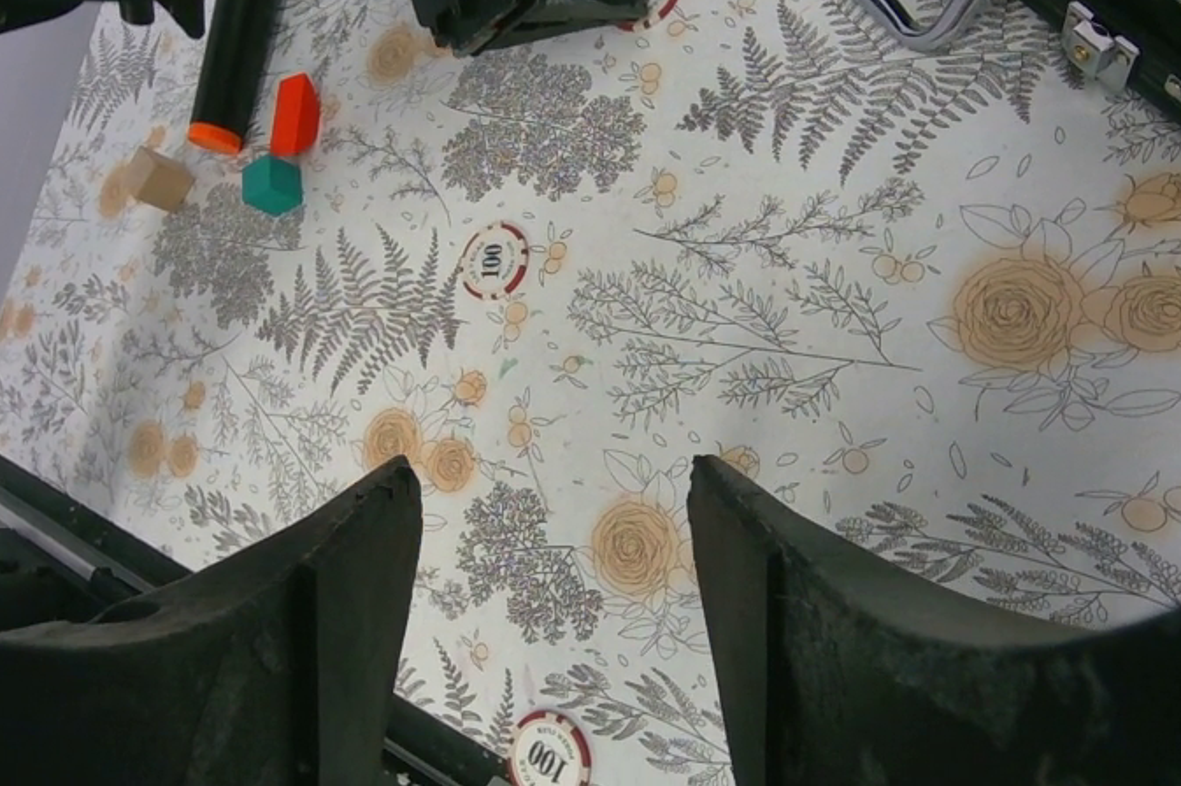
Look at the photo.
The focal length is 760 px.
The teal block at 269,178 is roughly 1.3 in across.
The range from the camera to the teal block at 269,178 is 18.0 in.
The distance of the red block at 295,123 from the teal block at 269,178 is about 1.6 in.
